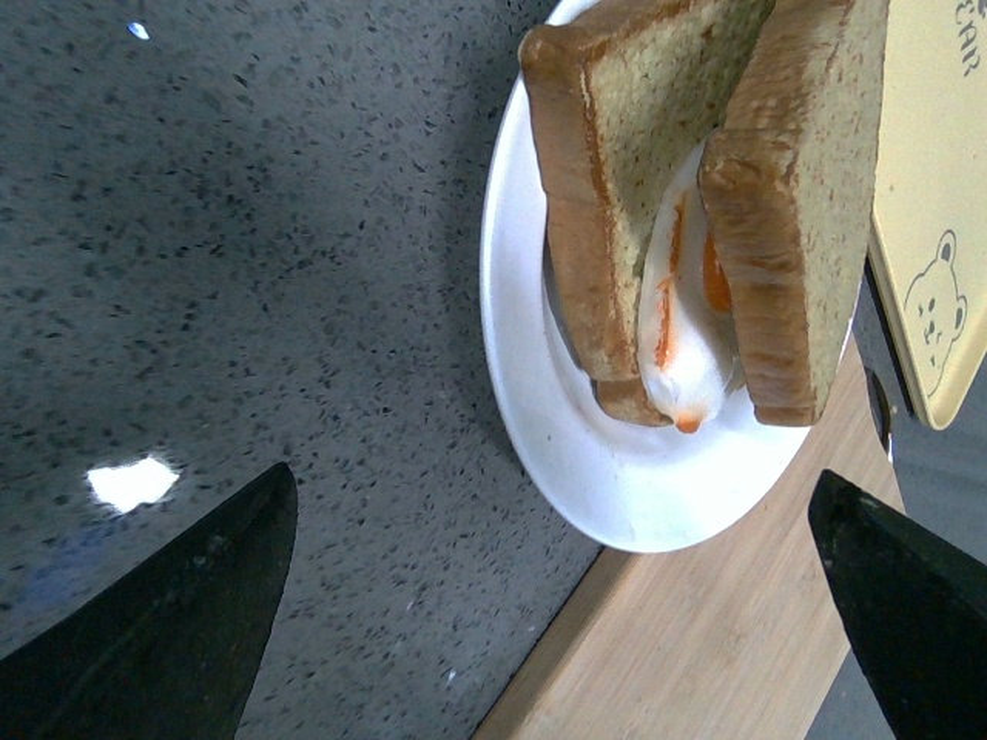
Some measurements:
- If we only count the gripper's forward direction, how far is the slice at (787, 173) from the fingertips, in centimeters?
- 4.0 cm
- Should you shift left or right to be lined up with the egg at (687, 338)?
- Right
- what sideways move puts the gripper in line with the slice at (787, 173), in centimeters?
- Right by 4.5 cm
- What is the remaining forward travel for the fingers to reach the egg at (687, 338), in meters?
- 0.088 m
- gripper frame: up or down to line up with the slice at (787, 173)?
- Up
